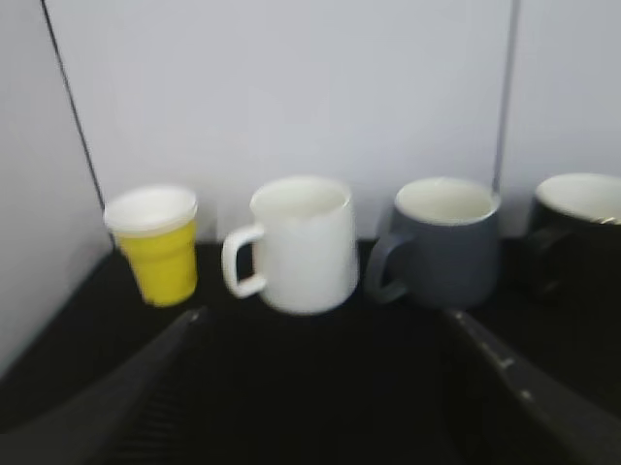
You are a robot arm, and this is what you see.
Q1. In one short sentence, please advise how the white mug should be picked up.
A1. Grasp the white mug by its handle on the left side and keep it upright.

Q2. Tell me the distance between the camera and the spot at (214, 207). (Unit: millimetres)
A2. about 508 millimetres

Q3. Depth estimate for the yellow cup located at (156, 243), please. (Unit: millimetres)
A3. about 356 millimetres

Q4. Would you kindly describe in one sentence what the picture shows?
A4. A yellow cup with a white rim stands in a row with a white mug, a dark grey-blue mug and a black mug on a black surface, in front of a pale background.

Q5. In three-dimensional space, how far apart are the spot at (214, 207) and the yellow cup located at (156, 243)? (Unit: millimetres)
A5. about 156 millimetres

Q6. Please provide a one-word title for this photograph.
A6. Drinkware

